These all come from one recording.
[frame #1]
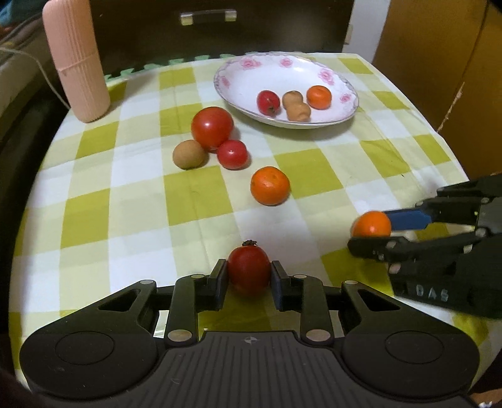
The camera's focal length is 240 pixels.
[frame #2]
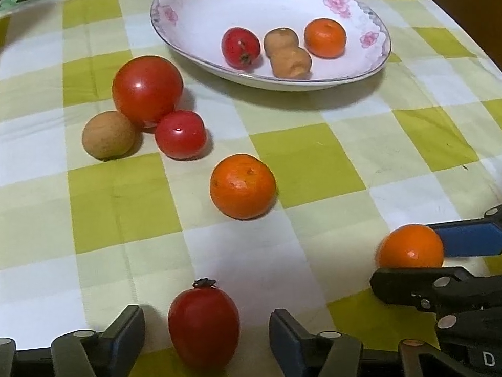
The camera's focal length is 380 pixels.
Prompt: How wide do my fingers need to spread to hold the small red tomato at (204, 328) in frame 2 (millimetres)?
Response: Around 30 mm across.

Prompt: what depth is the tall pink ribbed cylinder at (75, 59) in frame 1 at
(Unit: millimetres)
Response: I'd say 169 mm.

